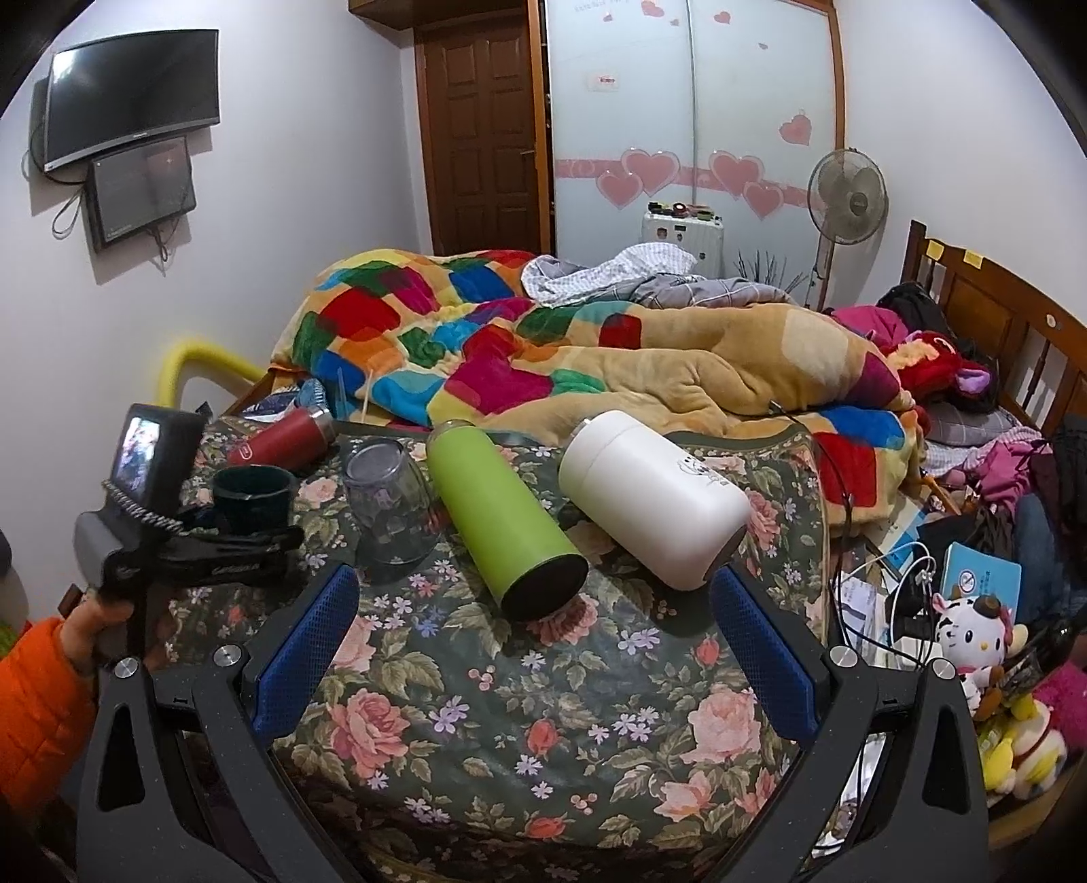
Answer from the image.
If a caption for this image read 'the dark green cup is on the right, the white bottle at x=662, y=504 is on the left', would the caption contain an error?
Yes
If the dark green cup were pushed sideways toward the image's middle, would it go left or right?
Right
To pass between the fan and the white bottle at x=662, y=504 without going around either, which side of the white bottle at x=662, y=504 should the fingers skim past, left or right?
Right
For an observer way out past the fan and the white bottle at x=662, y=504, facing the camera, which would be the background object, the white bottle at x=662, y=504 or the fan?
The white bottle
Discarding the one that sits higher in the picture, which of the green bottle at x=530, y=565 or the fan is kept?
The green bottle
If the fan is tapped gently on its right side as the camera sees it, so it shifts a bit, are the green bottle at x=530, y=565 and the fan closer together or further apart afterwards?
Closer together
